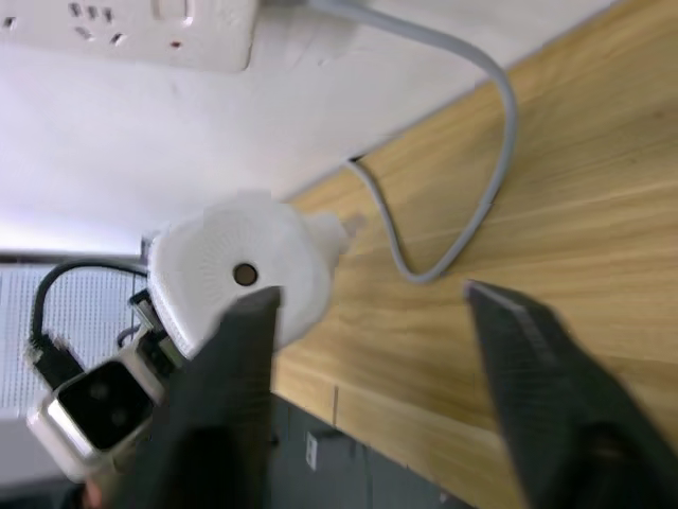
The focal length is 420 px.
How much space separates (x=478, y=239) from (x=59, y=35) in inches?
10.14

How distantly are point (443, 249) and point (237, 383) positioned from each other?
0.265 meters

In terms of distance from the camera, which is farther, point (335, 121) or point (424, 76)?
point (335, 121)

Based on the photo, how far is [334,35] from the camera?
237 millimetres

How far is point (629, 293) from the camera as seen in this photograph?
0.633 feet

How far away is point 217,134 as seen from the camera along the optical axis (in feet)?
1.260

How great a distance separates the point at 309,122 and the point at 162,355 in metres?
0.228

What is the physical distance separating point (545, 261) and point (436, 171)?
12.0cm

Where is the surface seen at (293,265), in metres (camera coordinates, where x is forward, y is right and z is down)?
(0.153, -0.017, 0.004)

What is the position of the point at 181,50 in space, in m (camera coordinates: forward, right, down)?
(0.198, -0.077, -0.099)

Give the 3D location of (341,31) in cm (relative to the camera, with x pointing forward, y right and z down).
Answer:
(23.3, 0.1, -12.7)

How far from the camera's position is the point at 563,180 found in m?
0.226

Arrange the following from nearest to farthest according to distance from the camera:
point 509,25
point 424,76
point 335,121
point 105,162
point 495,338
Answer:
point 495,338, point 509,25, point 424,76, point 335,121, point 105,162

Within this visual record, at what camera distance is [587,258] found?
21.2 cm

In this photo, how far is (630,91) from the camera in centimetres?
19.6

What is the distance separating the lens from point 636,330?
0.623 ft

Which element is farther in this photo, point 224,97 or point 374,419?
point 374,419

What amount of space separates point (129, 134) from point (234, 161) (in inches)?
4.40

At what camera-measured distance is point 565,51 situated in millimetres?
226

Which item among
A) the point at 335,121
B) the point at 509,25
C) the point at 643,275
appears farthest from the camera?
the point at 335,121

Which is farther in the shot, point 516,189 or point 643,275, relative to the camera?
point 516,189

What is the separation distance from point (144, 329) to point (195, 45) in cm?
15.5

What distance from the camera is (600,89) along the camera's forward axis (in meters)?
0.209
